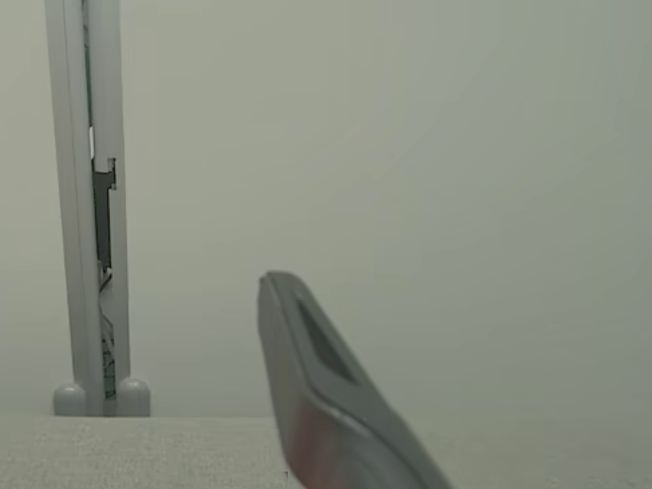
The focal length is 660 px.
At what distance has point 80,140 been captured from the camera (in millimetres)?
647

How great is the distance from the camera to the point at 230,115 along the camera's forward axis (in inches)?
26.69

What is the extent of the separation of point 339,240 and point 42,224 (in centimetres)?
31.8

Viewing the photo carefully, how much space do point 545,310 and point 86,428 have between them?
1.761 feet

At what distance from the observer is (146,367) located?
0.744m

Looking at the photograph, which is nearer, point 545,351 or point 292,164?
point 292,164

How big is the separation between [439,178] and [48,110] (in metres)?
0.406

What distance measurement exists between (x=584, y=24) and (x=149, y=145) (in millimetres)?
431

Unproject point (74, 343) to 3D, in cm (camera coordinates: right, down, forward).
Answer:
(-27.7, 11.3, 70.4)

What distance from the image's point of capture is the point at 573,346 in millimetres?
828

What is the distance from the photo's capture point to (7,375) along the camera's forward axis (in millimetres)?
694

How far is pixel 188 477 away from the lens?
388 millimetres

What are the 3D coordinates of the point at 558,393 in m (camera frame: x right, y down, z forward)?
(0.245, 0.164, 0.842)

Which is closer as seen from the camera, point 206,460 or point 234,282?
point 206,460

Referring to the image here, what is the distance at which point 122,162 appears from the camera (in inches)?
26.32

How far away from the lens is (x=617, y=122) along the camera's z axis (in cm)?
75.9

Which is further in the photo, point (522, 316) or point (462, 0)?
point (522, 316)

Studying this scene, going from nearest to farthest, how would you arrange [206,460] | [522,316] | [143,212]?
[206,460]
[143,212]
[522,316]

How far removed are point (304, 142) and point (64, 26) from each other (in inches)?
10.63

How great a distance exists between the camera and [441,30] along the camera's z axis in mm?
696

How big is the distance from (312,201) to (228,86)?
150 mm

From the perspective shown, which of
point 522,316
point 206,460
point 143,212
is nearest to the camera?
point 206,460

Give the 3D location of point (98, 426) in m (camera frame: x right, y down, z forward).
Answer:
(-0.155, 0.128, 0.440)
